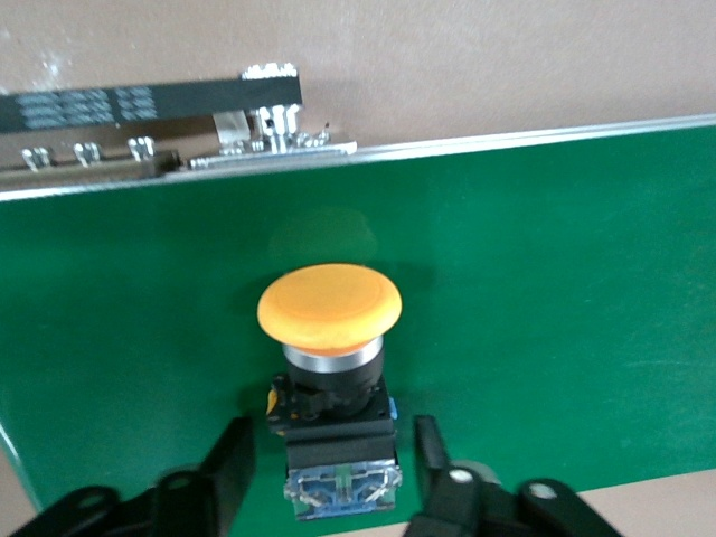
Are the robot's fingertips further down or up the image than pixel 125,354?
down
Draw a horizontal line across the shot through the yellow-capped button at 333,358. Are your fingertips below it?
yes
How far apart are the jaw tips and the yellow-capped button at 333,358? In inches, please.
2.4 inches
